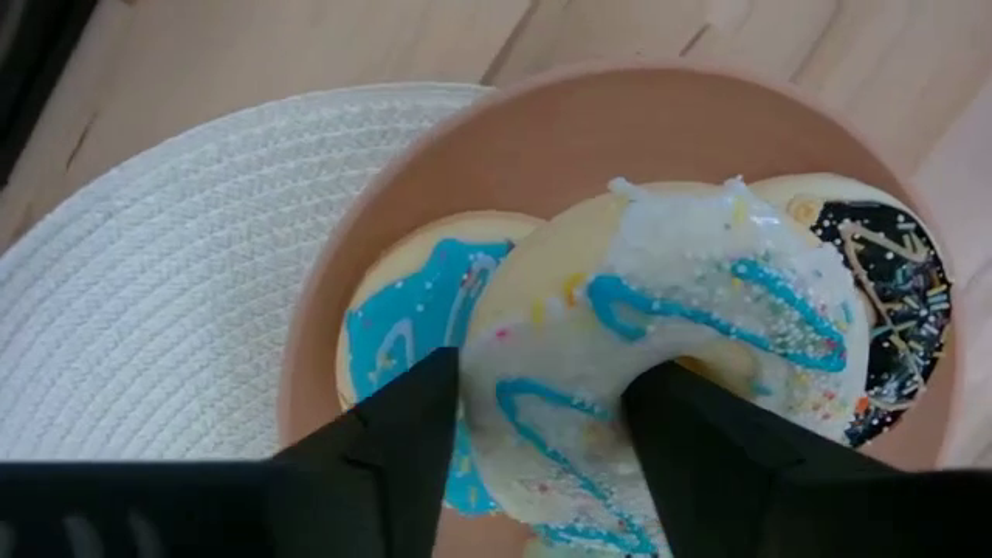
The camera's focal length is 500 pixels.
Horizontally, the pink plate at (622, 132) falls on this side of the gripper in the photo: right
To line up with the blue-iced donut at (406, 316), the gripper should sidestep left.
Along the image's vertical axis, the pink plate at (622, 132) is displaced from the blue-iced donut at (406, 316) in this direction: up.
